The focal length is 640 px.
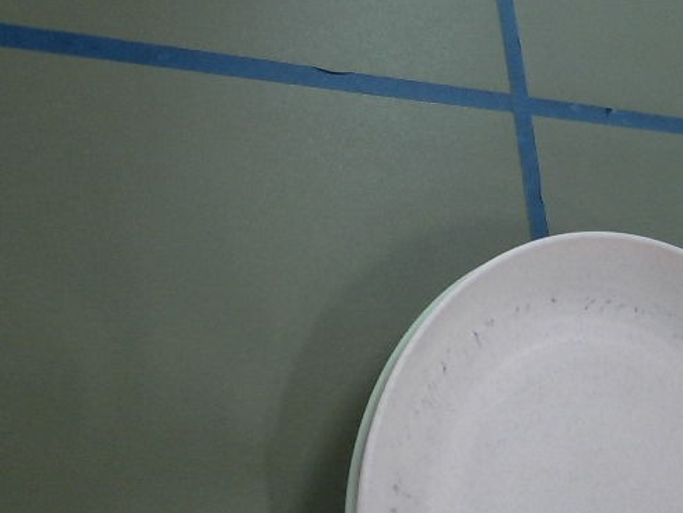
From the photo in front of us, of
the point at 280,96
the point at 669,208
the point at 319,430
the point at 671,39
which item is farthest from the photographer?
the point at 671,39

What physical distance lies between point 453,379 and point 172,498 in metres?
0.11

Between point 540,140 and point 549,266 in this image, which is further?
point 540,140

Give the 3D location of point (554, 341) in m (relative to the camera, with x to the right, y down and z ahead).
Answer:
(0.089, 0.035, 0.266)

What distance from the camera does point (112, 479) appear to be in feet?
0.72

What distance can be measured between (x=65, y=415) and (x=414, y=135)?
0.620 feet

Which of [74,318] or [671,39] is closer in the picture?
[74,318]

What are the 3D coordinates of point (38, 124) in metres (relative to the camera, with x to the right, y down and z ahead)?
(-0.116, -0.051, 0.250)

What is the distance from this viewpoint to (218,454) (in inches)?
9.06

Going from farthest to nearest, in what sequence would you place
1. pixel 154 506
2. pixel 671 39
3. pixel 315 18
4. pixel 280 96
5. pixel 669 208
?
pixel 671 39, pixel 669 208, pixel 315 18, pixel 280 96, pixel 154 506

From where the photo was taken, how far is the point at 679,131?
14.04 inches

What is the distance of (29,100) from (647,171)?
0.30 meters

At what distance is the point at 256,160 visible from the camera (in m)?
0.28

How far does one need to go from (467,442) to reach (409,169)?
124mm

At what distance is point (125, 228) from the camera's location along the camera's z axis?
0.813 feet

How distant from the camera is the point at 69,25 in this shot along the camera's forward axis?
10.49 inches

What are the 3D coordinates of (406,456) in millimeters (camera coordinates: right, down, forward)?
(23, 70, 223)

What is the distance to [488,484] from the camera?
9.49 inches

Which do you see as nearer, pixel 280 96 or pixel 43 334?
pixel 43 334

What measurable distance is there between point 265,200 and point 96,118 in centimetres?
7.3

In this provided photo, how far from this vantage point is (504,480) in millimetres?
244

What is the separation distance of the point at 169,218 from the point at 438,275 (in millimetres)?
114

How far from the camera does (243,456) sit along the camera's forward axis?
23.2 centimetres
